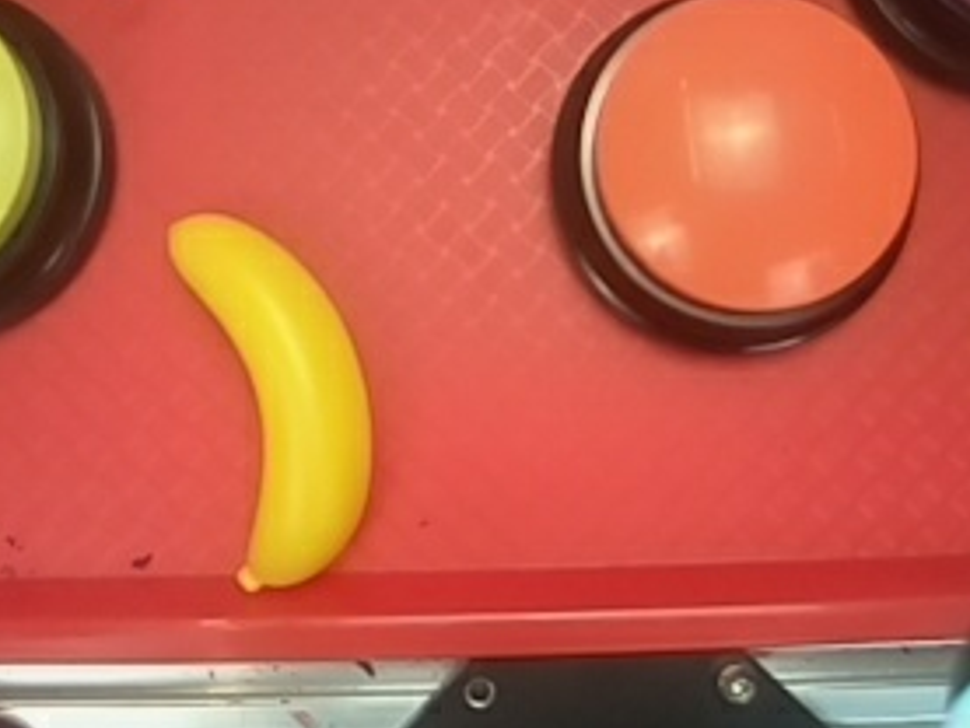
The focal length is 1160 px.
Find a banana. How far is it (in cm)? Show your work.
Location: (292, 397)
Opposite edges: (248, 225), (321, 567)
Apparent size = √((321 - 248)² + (567 - 225)²) = 350 px
Real size ≈ 8.2 cm
Distance = focal length · real size / apparent size = 1160 · 8.2 / 350 = 27.2 cm
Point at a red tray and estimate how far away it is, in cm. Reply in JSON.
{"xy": [516, 526], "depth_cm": 28.0}
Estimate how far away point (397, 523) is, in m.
0.28
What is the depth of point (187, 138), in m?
0.28
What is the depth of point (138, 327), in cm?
28.0
